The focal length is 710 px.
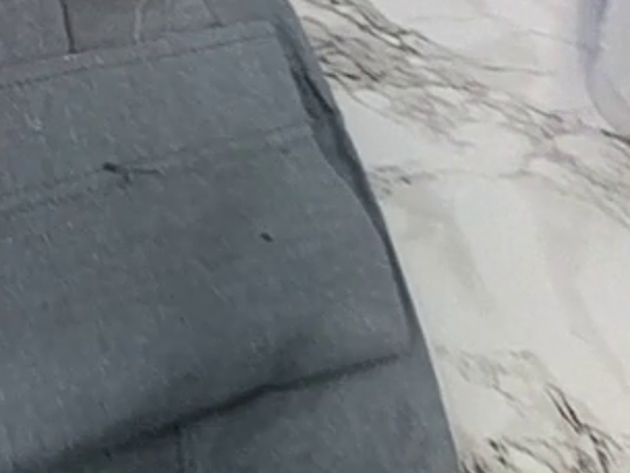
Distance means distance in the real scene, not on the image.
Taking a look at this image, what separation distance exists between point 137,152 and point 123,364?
0.067 m

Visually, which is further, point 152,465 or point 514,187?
point 514,187

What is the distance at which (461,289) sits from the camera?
245 millimetres

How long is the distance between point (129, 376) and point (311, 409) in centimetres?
5.9

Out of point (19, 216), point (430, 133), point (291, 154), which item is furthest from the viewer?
point (430, 133)

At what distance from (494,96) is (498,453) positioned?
133mm

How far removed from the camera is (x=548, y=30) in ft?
0.946

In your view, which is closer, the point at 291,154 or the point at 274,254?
the point at 274,254

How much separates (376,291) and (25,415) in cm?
10.5

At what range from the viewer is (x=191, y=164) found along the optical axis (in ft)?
0.711

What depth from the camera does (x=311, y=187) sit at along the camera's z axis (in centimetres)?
22.1

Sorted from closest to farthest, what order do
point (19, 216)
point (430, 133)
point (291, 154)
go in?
point (19, 216)
point (291, 154)
point (430, 133)

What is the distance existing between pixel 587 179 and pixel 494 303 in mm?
68

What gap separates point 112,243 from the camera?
0.203m

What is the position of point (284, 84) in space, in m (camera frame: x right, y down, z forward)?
(-0.009, -0.051, 0.236)

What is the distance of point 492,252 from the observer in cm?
25.1

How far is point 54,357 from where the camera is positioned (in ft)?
0.605

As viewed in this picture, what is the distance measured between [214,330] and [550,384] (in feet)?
0.407

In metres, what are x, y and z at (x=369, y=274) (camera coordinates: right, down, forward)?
(0.016, 0.011, 0.209)

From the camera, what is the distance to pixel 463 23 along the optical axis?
0.280 meters

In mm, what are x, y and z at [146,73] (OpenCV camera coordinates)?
(-54, -54, 226)

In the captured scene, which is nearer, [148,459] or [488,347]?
[148,459]

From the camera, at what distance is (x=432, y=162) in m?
0.257
